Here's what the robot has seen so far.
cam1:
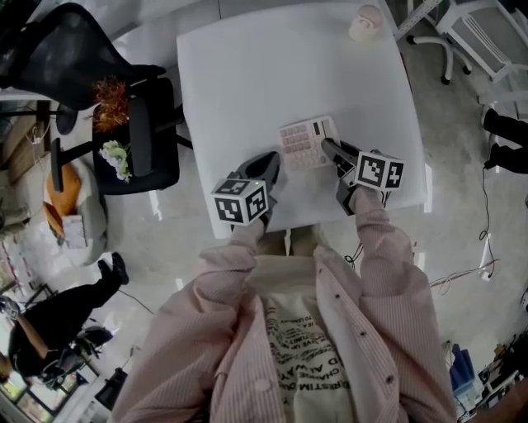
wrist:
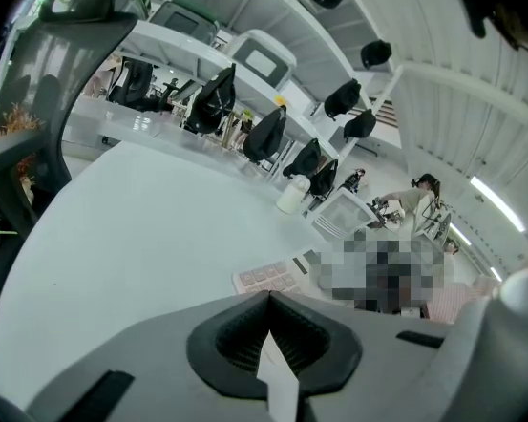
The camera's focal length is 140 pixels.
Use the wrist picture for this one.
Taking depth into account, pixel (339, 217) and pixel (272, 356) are 1.184 m apart.
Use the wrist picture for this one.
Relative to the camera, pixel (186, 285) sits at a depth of 0.130 m.
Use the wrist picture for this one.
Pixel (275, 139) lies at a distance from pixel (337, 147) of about 4.542 m.
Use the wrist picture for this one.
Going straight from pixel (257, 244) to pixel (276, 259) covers 0.045 m.
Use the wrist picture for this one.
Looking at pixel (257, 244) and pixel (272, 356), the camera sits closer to pixel (272, 356).
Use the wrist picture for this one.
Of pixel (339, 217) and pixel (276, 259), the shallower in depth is pixel (276, 259).
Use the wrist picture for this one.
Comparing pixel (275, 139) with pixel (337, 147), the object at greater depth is pixel (337, 147).
